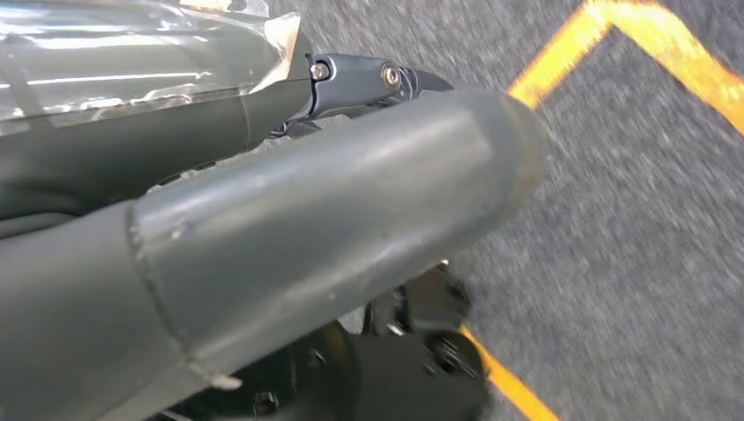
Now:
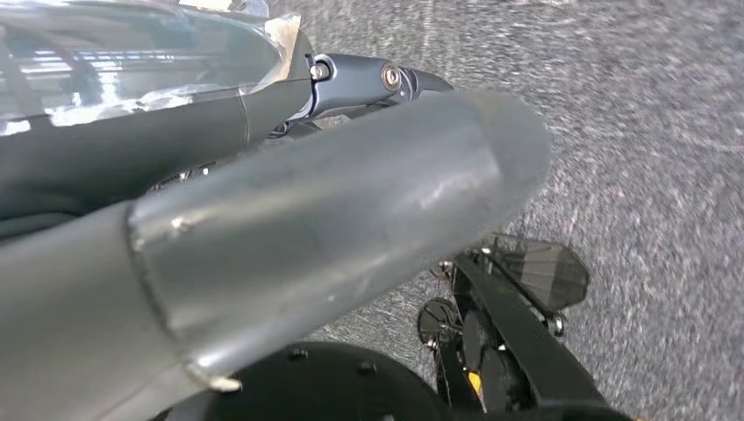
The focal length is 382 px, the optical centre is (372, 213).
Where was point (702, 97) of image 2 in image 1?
[621, 100]
